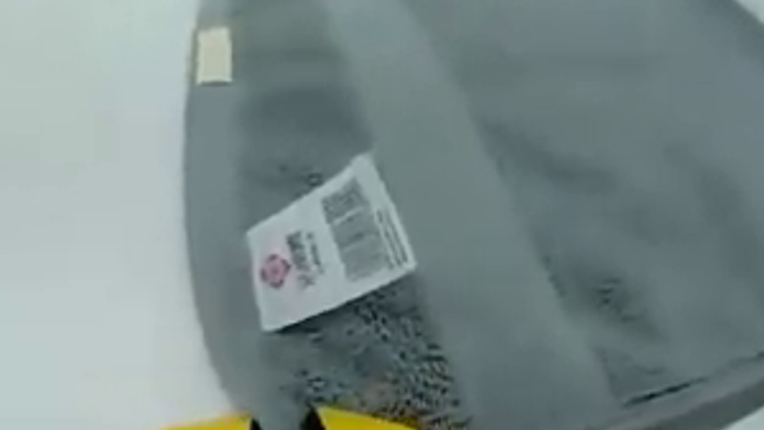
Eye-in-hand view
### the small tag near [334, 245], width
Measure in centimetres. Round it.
Around 4 cm, I'd say.

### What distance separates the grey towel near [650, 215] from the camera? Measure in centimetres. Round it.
Somewhere near 16 cm.

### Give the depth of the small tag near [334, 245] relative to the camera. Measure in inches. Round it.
Estimated at 6 in.

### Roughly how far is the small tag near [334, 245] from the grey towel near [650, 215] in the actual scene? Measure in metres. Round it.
It comes to 0.11 m.

